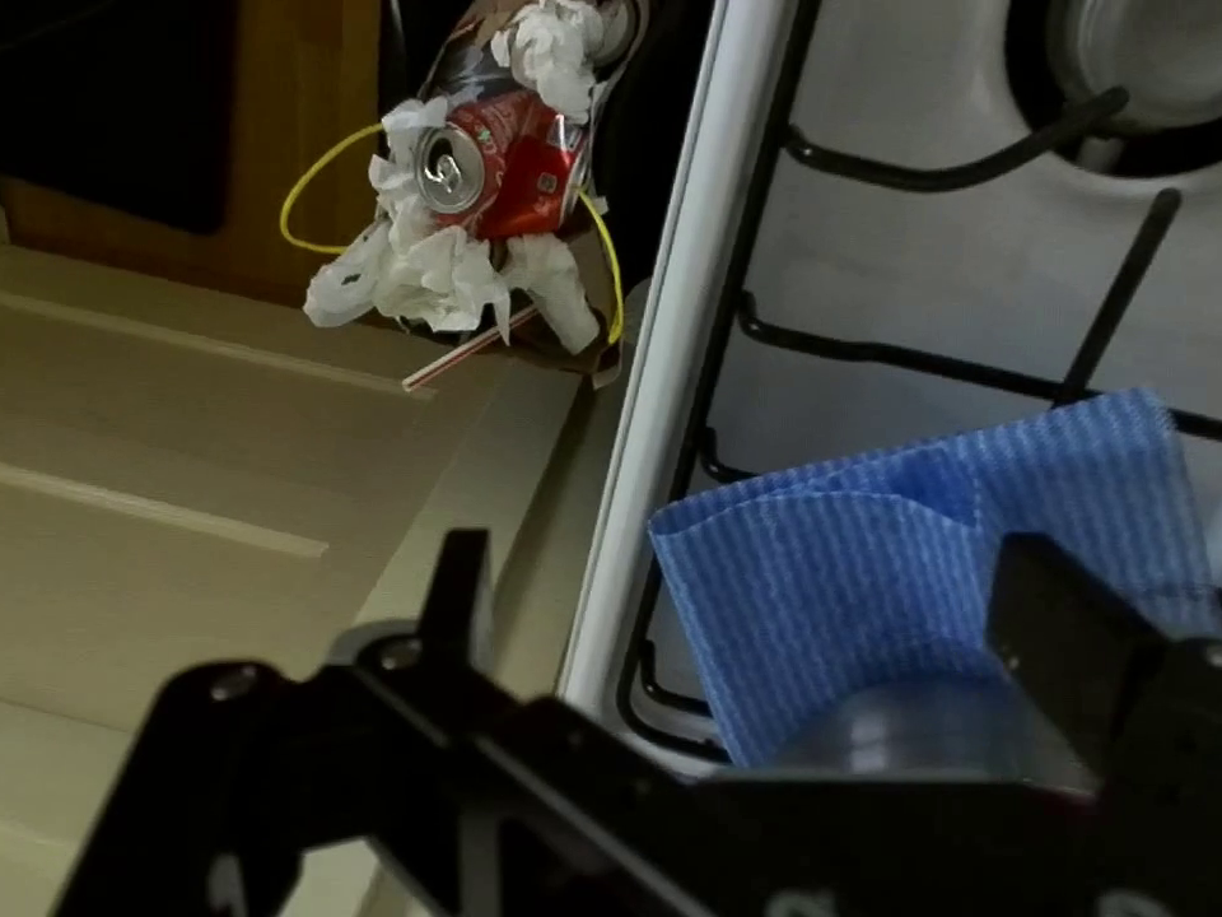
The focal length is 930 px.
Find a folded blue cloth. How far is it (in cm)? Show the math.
Pixel: (824, 586)
Opposite edges: (687, 641), (1191, 494)
Size in pixels = √((1191 − 687)² + (641 − 494)²) = 525 px
True size ≈ 17.7 cm
Distance from the camera = focal length × true size ÷ size in pixels = 930 × 17.7 ÷ 525 = 31.4 cm
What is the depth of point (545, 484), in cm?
95.3
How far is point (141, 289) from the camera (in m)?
1.43
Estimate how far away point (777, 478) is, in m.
0.34
